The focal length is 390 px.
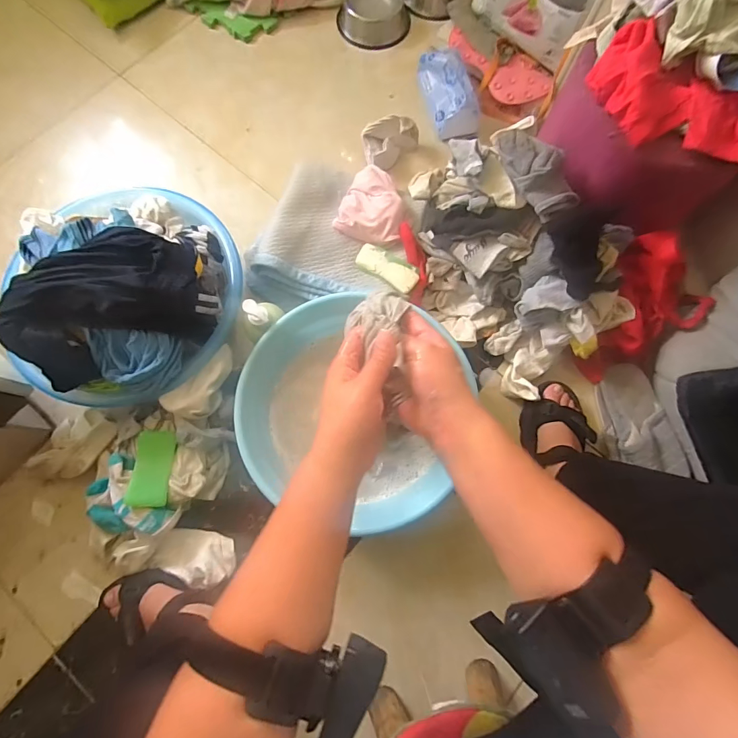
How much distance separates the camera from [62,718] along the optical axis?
1.906ft

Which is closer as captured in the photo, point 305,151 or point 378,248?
point 378,248

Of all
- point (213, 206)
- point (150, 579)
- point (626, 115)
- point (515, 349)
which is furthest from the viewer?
point (213, 206)

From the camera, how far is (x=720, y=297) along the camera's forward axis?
0.654 m

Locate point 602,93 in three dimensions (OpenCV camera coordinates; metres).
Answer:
(0.307, -0.362, 0.516)

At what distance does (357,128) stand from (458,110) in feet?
0.717

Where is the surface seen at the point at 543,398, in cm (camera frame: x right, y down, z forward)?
(29.8, 5.1, 67.0)

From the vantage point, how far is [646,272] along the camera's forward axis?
2.093 feet

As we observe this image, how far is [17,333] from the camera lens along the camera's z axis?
1.652 feet

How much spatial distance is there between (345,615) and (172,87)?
1.136 m

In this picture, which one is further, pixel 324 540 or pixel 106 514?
pixel 106 514

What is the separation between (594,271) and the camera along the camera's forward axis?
618 millimetres

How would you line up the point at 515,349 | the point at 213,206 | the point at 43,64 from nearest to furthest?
the point at 515,349 < the point at 213,206 < the point at 43,64

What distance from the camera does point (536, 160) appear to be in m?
0.569

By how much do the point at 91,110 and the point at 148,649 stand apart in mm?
1069

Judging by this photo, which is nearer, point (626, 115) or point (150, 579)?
point (626, 115)

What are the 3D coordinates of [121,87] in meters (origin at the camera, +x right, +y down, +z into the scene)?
(-0.563, -0.641, 0.891)

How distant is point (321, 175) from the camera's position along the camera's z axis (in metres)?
0.745

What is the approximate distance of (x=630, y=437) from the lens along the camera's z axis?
63.3 centimetres

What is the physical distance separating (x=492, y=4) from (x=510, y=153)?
511 mm

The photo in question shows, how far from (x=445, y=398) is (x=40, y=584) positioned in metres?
0.738

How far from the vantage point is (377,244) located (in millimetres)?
722

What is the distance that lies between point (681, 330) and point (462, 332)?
356 mm
